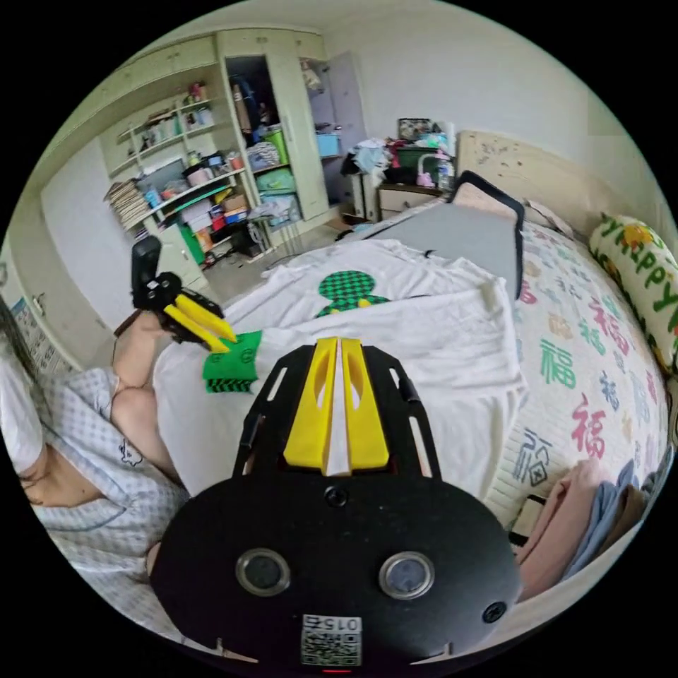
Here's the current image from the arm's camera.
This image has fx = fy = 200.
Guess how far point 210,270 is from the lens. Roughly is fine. 207 centimeters
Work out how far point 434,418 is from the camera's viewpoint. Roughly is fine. 23 centimeters
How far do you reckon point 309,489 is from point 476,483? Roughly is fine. 25 centimeters
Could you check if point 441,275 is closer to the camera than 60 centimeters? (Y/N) Y
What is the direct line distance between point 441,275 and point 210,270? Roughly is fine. 258 centimeters
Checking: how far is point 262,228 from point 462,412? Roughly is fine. 238 centimeters
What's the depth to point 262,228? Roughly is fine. 189 centimeters
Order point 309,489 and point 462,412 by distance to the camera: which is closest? point 309,489
